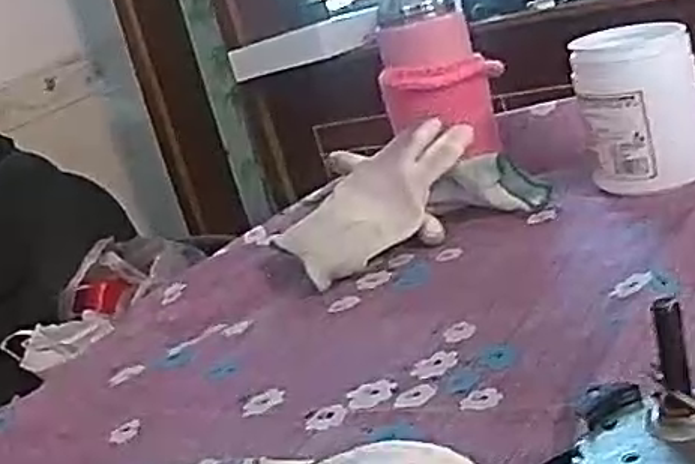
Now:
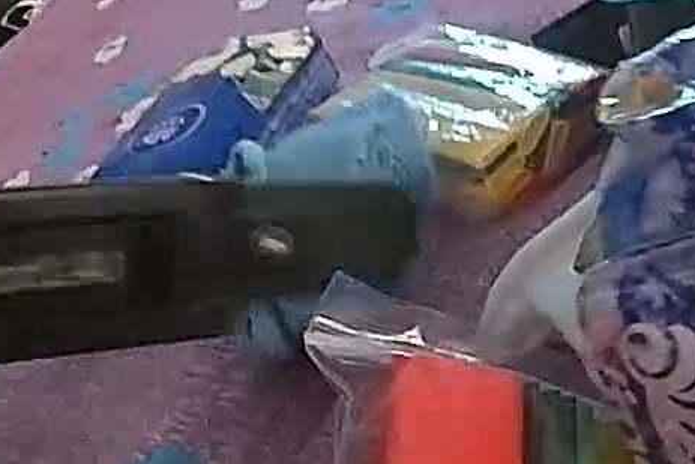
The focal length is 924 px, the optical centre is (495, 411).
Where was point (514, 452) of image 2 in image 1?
out of view
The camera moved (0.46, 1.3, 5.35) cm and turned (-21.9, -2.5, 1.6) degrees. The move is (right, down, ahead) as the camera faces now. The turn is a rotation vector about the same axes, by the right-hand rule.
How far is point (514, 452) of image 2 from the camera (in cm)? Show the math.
In image 1: out of view, so can't triangulate
Depth by eye ≈ 12.0 cm
